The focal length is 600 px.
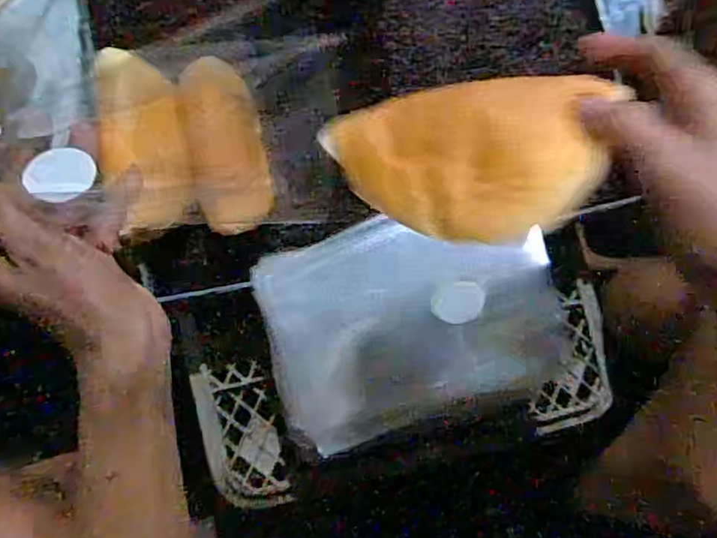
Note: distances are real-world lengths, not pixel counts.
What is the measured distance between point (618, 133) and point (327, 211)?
303 mm

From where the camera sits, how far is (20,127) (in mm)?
494

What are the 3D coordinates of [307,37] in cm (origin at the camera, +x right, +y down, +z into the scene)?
(-4.3, -20.6, 56.2)

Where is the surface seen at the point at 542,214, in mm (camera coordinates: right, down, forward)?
(96, -28, 306)

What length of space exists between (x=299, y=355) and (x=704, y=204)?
0.324 meters

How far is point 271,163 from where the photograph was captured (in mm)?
544

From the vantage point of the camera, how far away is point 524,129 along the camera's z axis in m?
0.302

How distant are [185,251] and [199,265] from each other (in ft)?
0.051

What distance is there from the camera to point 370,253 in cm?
50.2

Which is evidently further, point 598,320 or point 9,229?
point 598,320

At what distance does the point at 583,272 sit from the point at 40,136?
19.53 inches

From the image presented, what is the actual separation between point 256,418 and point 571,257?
0.347 m

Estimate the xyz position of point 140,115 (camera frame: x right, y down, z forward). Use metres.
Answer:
(-0.173, -0.121, 0.510)

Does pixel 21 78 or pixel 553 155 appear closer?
pixel 553 155

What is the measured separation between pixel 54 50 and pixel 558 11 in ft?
1.422

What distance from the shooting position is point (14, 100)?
487 mm

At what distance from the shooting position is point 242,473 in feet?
1.792

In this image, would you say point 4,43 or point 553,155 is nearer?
point 553,155

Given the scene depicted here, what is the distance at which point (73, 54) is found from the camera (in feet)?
1.776

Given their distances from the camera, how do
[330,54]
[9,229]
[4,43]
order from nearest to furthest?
[9,229], [4,43], [330,54]

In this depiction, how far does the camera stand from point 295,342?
495 millimetres

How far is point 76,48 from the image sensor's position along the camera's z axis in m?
0.545

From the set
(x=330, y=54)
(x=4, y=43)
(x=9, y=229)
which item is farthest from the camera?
(x=330, y=54)
